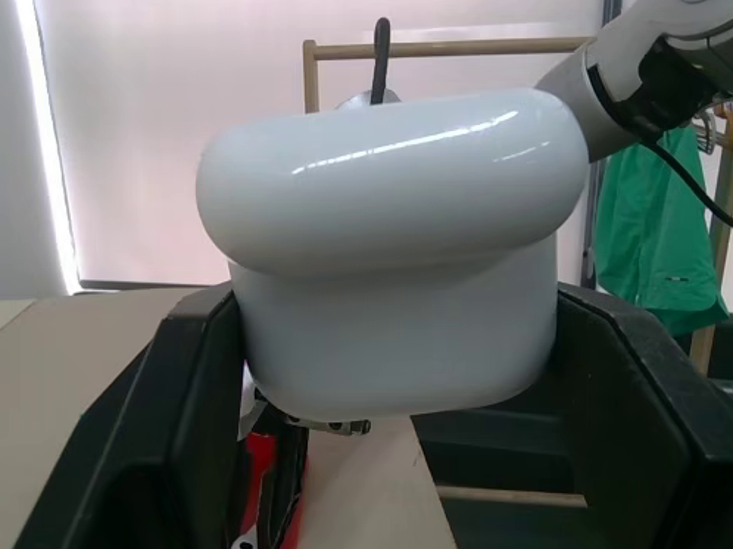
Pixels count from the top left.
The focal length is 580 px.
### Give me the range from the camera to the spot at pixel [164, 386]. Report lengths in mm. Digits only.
68

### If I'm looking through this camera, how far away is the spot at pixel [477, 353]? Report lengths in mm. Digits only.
89

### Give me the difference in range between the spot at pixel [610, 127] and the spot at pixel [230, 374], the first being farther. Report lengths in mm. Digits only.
245

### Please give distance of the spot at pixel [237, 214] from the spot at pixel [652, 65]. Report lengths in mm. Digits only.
294

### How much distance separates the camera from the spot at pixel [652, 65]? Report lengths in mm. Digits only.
299

